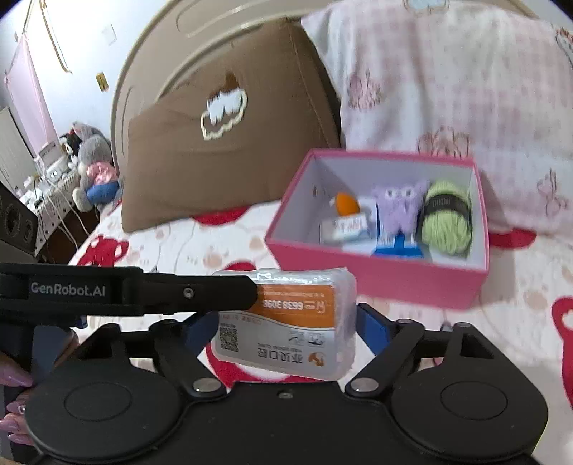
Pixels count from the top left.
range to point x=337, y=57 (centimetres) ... 37.3
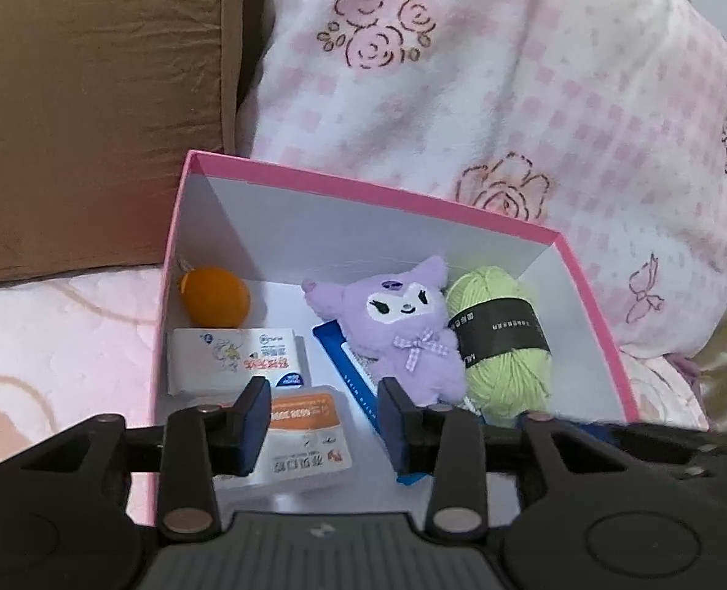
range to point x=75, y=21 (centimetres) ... 17.3
